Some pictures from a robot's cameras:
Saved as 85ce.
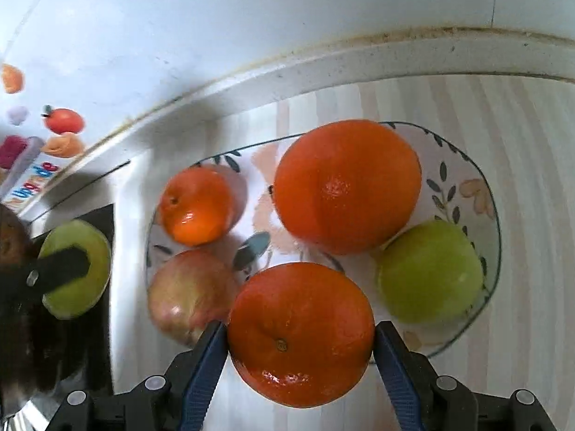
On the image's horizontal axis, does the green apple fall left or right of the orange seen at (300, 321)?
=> Right.
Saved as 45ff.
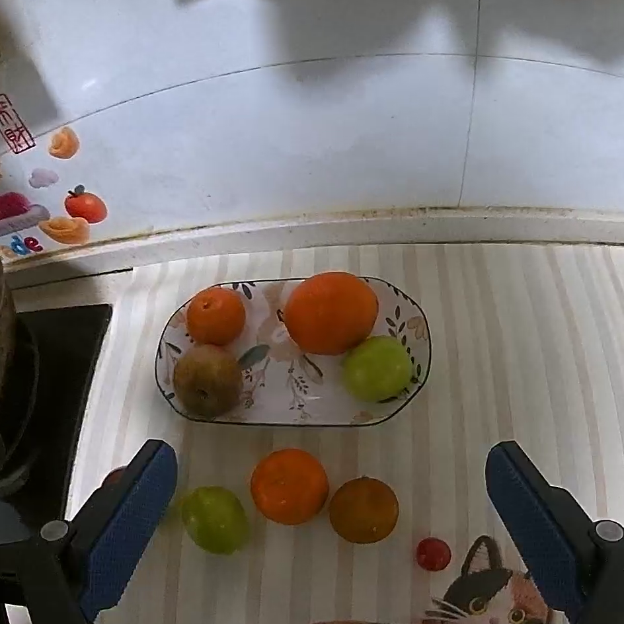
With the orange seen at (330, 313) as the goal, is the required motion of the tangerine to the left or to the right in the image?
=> Right.
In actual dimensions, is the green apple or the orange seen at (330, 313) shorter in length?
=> The green apple.
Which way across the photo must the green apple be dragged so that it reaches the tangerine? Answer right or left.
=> Left.
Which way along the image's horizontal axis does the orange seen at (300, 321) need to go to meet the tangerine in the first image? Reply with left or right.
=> Left.
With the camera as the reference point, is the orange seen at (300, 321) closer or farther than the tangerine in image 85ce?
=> Closer.
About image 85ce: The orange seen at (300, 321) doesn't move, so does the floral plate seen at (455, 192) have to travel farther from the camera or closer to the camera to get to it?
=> Closer.
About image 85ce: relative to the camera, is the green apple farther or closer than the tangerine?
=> Closer.
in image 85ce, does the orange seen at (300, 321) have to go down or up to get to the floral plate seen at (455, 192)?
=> Up.
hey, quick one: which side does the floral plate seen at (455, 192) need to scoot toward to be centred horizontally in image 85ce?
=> Left.
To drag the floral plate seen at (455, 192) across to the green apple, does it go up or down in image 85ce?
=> Down.
